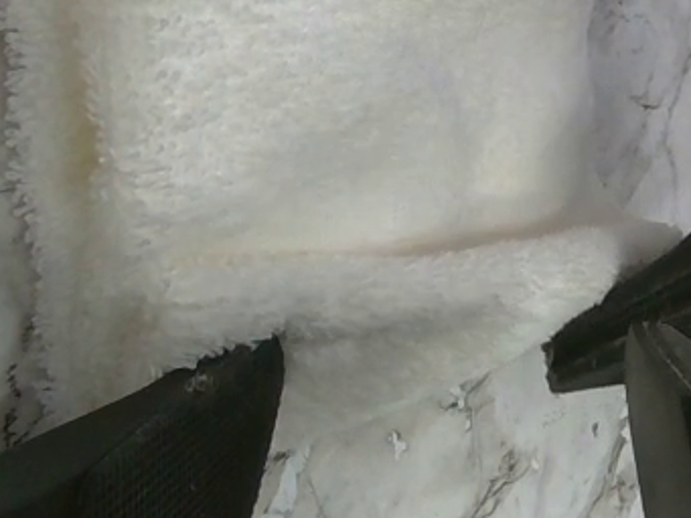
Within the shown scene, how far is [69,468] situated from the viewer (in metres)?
0.090

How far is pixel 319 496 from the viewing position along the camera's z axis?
7.22 inches

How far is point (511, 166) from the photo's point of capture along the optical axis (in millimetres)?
194

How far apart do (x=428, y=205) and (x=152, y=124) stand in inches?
2.65

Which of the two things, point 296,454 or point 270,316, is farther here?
point 296,454

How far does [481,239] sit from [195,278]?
73mm

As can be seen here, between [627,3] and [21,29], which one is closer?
[21,29]

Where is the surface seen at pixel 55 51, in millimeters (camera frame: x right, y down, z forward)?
(-38, -28, 123)

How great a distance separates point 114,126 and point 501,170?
0.314 feet

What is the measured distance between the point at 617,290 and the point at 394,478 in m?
0.066

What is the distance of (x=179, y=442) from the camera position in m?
0.108

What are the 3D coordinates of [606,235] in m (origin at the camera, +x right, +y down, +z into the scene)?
(0.060, -0.005, 0.195)

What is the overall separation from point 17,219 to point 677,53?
0.248 metres

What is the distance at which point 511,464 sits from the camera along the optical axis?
0.247 meters

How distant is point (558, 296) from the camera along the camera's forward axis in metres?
0.181

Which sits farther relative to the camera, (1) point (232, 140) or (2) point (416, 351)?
(2) point (416, 351)

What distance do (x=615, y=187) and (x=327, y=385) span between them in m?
0.151

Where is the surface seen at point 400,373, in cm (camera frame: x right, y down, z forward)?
(1.1, 2.2, 17.0)

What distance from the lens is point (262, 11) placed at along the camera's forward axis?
0.131m

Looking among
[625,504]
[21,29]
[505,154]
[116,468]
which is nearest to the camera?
[116,468]

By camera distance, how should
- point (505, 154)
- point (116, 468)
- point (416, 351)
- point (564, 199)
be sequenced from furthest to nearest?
1. point (564, 199)
2. point (505, 154)
3. point (416, 351)
4. point (116, 468)

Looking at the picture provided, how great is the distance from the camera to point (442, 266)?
163 millimetres

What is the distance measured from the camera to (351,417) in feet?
0.566
